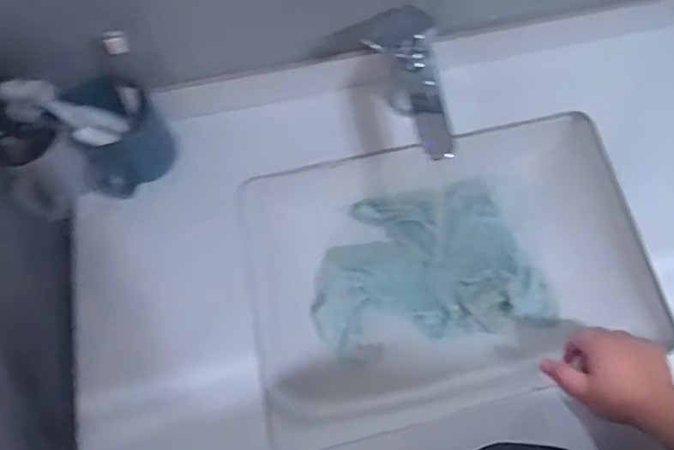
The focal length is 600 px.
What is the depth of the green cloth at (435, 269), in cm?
78.0
